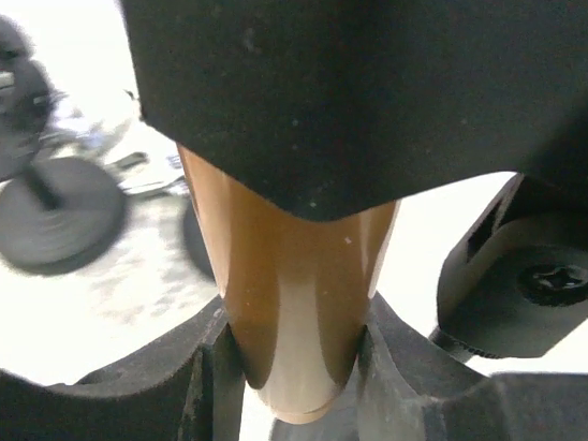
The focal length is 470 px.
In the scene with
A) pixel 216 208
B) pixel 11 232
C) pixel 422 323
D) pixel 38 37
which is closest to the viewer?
pixel 216 208

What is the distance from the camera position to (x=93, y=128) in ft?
1.460

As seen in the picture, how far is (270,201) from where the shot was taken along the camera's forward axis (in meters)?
0.065

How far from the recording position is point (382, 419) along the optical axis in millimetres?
68

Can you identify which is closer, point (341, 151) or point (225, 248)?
point (341, 151)

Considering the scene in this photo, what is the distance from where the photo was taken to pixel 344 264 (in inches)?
3.23

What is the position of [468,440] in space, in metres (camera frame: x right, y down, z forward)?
(0.015, 0.019, 0.039)

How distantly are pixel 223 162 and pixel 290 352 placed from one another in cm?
5.6

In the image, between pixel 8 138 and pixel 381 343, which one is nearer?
pixel 381 343

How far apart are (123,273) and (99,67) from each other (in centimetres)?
25.1

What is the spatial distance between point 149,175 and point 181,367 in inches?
13.84

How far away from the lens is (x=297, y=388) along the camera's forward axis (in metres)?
0.119

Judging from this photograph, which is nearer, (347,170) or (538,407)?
(538,407)

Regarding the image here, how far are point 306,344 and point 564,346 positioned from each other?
0.314 m

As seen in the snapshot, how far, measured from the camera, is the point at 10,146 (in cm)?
22.7

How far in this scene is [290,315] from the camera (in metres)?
0.092

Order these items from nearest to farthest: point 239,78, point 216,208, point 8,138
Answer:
point 239,78, point 216,208, point 8,138

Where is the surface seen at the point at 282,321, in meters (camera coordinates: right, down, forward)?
(-0.002, 0.020, 0.093)

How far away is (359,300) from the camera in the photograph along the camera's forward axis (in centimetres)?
9.5

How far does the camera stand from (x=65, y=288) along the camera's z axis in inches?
14.33

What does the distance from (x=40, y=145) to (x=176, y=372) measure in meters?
0.189

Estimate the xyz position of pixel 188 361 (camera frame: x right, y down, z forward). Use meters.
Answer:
(-0.019, 0.025, 0.083)

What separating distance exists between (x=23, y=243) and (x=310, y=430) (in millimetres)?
260
